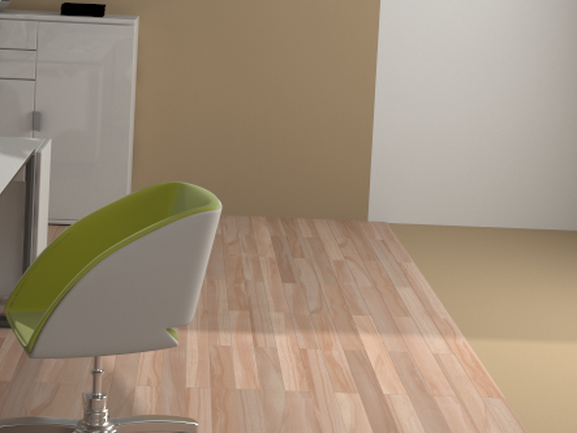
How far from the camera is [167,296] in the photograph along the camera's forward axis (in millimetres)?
3195

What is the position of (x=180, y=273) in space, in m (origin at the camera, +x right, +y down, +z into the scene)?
(-0.29, 0.15, 3.19)

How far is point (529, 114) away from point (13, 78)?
2859 millimetres

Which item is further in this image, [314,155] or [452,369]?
[314,155]

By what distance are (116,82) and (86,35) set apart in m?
0.29

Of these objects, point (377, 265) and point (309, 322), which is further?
point (377, 265)

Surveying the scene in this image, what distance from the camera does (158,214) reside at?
348 centimetres

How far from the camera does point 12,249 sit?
4.55 meters

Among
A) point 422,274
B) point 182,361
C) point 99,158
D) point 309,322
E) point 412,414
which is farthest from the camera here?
point 99,158

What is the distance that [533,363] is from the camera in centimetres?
457

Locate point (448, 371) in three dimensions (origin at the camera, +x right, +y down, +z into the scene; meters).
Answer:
(0.59, 0.55, 4.42)

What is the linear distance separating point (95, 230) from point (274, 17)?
10.2ft

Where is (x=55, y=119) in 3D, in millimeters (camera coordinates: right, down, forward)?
(-1213, -497, 5939)

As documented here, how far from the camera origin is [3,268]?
4564 mm

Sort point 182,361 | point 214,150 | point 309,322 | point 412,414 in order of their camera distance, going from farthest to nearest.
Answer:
point 214,150 > point 309,322 > point 182,361 > point 412,414

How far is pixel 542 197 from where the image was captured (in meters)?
6.64

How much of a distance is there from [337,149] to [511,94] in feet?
3.35

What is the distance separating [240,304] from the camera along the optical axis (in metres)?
5.01

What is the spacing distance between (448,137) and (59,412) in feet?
10.9

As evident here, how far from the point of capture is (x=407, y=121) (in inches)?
255

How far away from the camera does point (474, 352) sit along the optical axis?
463cm

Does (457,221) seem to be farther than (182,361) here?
Yes

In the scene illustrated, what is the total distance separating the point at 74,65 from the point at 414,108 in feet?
6.28
